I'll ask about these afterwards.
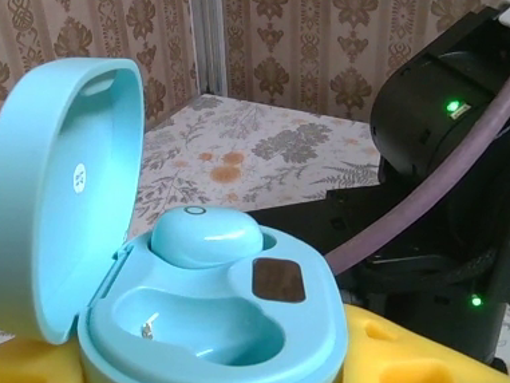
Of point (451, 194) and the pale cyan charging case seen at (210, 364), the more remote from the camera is point (451, 194).
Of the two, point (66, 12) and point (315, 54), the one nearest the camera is point (66, 12).
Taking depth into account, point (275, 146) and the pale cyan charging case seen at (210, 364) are 675 mm apart.
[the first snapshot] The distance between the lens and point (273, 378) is 64 mm.
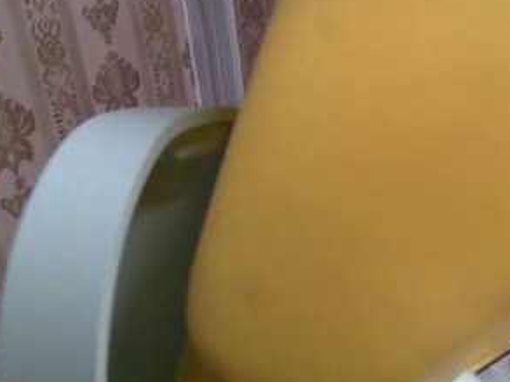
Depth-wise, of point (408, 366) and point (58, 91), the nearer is point (408, 366).
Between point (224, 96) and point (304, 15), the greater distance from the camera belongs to point (224, 96).
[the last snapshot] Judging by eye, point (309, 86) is 43 mm from the camera.
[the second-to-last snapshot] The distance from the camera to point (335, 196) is 241 mm.
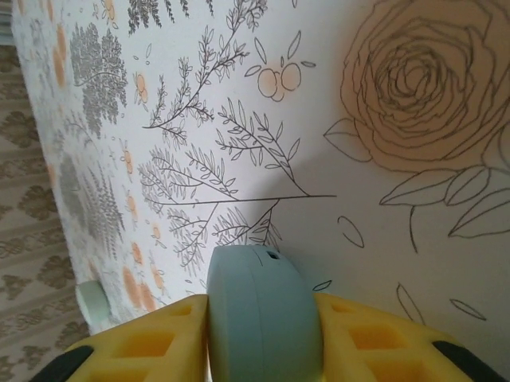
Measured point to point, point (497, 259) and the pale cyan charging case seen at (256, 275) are 55 mm apart.
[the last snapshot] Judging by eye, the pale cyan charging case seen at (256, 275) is 84 mm from the camera.
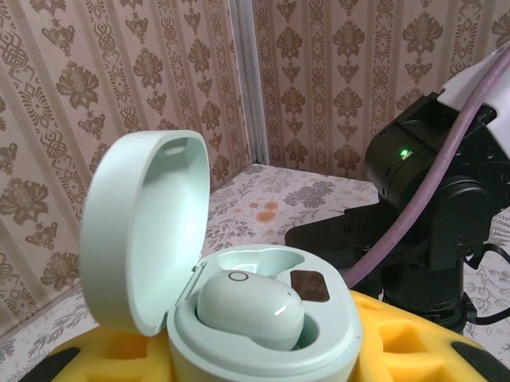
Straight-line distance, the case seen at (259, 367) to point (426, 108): 205 mm.
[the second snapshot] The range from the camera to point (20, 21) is 626 mm.
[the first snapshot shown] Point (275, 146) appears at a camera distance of 734 mm.
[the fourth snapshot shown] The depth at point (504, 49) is 182 mm.
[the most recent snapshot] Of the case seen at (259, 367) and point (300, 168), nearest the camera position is the case seen at (259, 367).
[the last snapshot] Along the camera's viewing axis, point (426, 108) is 203 mm out.
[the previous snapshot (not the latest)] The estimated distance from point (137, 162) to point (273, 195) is 129 mm.
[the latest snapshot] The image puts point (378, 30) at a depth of 624 mm.
